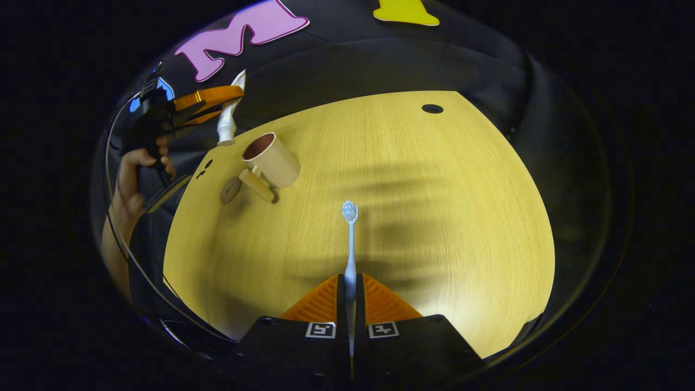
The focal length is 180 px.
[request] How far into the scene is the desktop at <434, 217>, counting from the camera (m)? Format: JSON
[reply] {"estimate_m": 0.229}
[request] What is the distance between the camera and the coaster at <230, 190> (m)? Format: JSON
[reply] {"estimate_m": 0.400}
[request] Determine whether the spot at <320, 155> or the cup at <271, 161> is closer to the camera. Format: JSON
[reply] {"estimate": "cup at <271, 161>"}
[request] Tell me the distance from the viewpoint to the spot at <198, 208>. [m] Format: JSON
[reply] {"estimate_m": 0.429}
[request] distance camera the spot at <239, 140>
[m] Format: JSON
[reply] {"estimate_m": 0.568}
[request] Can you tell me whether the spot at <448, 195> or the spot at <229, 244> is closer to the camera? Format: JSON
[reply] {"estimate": "spot at <448, 195>"}
